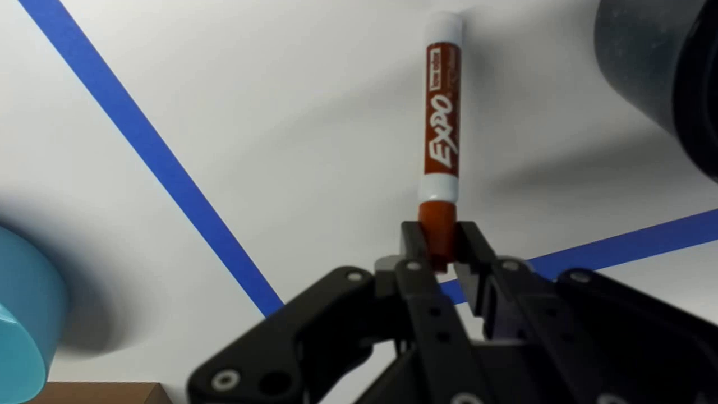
the light-blue bowl at pixel (27,286) → the marker at pixel (441,112) length: 32.0 centimetres
farther of the marker at pixel (441,112) and the light-blue bowl at pixel (27,286): the light-blue bowl
the spot at pixel (607,69) z-depth: 20.5 centimetres
the spot at pixel (21,273) depth from viewpoint: 30.2 centimetres
the spot at pixel (395,59) observed depth: 22.5 centimetres
depth at the spot at pixel (204,216): 29.8 centimetres
